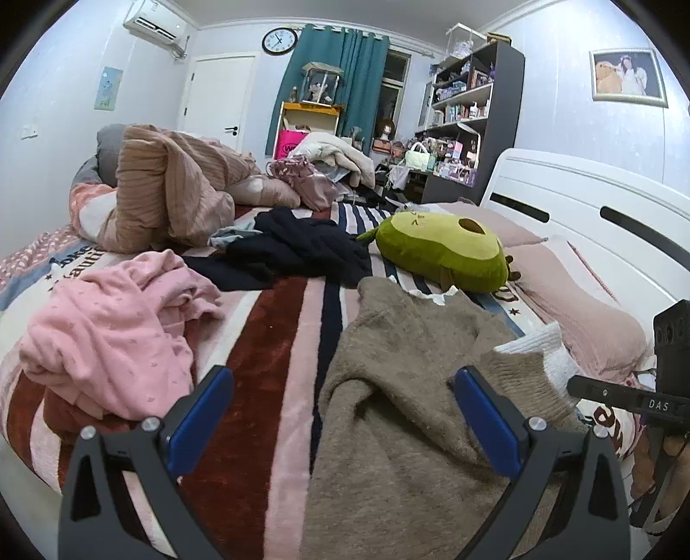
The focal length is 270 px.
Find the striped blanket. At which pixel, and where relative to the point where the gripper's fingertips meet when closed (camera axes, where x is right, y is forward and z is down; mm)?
(268, 358), offset (-90, 171, 45)

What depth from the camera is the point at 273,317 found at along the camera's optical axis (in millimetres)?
378

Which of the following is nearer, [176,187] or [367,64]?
[176,187]

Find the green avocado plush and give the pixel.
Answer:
(440, 250)

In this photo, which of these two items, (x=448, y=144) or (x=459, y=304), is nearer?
(x=459, y=304)

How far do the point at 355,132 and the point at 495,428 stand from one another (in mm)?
3018

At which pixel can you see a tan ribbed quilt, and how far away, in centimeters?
[173,185], 39.5 centimeters

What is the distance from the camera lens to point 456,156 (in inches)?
76.71

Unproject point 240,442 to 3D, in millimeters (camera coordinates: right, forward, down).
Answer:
(-92, 196, 136)

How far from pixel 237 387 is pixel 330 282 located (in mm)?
311

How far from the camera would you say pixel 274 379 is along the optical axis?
27.5 centimetres

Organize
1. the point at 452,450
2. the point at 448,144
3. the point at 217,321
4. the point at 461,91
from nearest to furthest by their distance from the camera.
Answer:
the point at 452,450 → the point at 217,321 → the point at 461,91 → the point at 448,144

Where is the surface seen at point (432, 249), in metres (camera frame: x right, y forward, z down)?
(0.214, 0.600, -0.101)

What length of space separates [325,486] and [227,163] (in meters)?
0.777

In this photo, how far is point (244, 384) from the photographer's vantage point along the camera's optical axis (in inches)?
10.11

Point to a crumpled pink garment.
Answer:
[112, 328]

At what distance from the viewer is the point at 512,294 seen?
67.7 cm

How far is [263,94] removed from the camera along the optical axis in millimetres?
2333

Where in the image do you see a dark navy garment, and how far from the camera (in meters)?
(302, 250), 0.510 meters

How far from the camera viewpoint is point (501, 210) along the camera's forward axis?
130.4 cm

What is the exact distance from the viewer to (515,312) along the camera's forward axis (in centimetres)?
56.9

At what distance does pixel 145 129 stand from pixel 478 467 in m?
0.710
